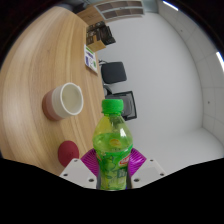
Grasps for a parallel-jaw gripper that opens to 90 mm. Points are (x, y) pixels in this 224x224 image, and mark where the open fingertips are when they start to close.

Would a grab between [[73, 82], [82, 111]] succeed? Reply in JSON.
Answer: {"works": false, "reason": "slips"}

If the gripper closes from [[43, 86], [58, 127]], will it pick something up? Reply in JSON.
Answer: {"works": false, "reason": "slips"}

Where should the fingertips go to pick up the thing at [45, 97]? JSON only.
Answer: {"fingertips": [[59, 83], [69, 119]]}

